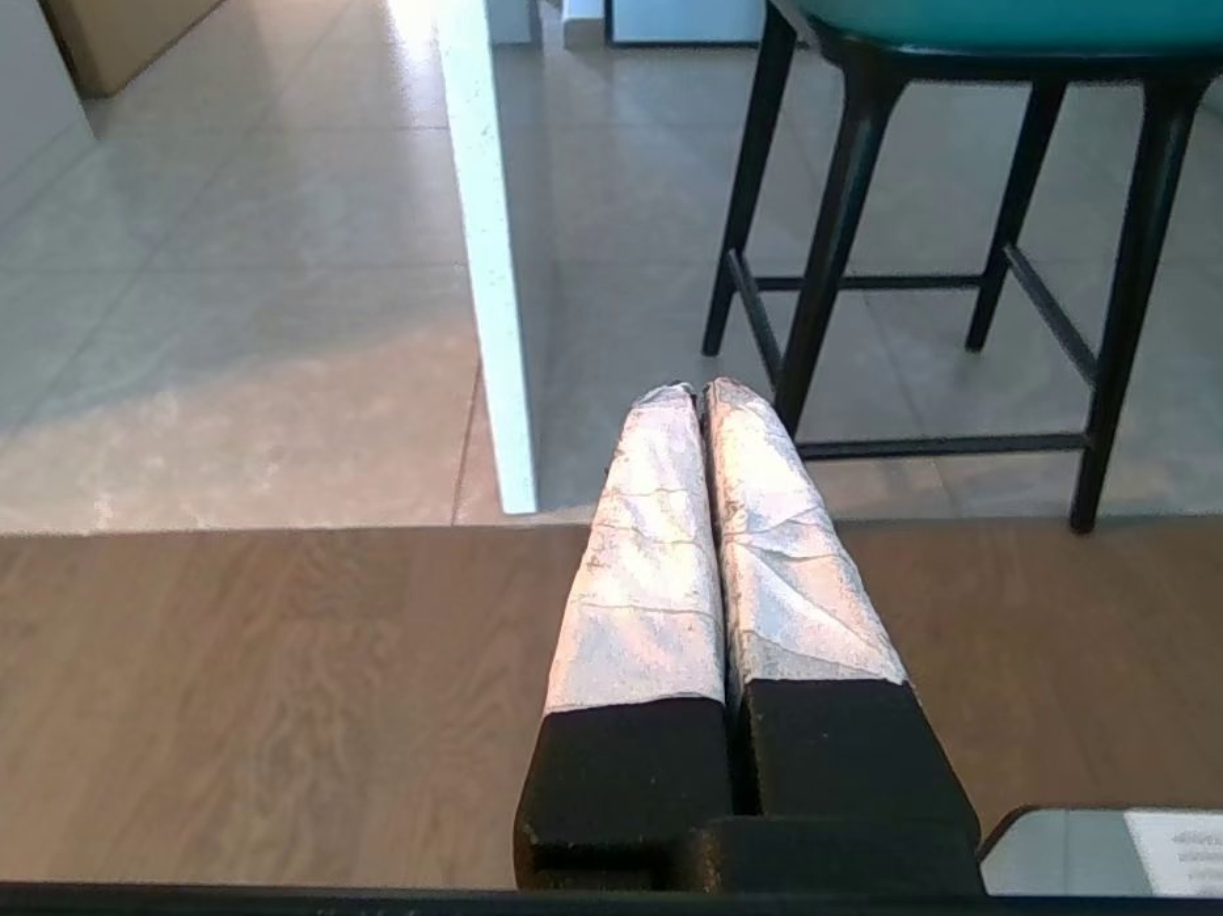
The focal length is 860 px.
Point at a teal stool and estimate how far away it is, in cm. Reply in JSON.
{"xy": [1046, 29], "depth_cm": 62.3}
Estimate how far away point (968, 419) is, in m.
1.183
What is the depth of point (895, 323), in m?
1.359
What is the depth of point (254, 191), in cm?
169.7
